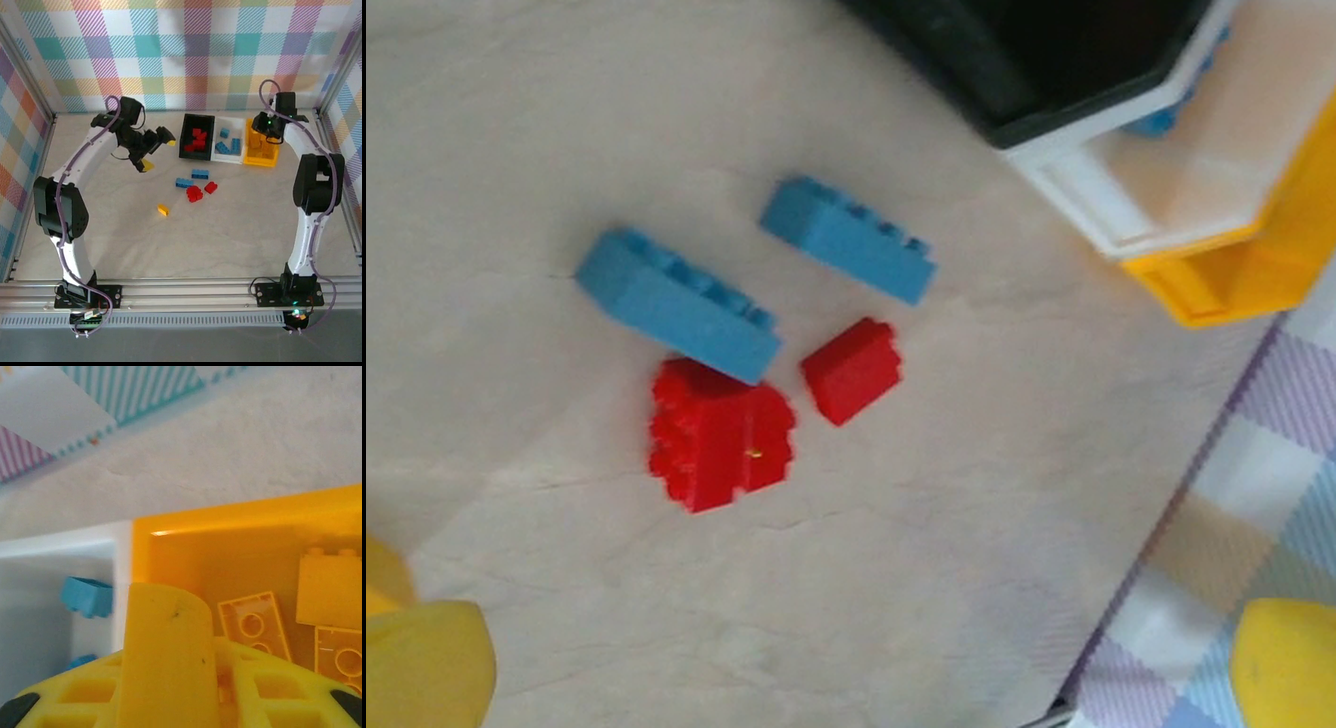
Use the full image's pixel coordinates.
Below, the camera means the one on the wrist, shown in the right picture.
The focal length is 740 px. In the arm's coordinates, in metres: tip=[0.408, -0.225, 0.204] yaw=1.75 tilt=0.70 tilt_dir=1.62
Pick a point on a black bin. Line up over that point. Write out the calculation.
Black bin: pixel (914, 27)
Where the gripper would land: (453, 241)
Offset right in the image ≈ 0.137 m
Offset up in the image ≈ 0.048 m
Image right, in the arm's axes = (cos(yaw), sin(yaw)) = (cos(1.75), sin(1.75)) = (-0.178, 0.984)
Image up, in the arm's axes = (-sin(yaw), cos(yaw)) = (-0.984, -0.178)
Move = offset right × image right + offset up × image up = 0.137 × (-0.178, 0.984) + 0.048 × (-0.984, -0.178) = (-0.072, 0.126) m
Goal = tip + move = (0.408, -0.225) + (-0.072, 0.126) = (0.336, -0.099) m
Length of the move = √((-0.072)² + 0.126²) = 0.145 m
Already lined up (within 0.02 m)? 0.145 ≥ 0.02, so no
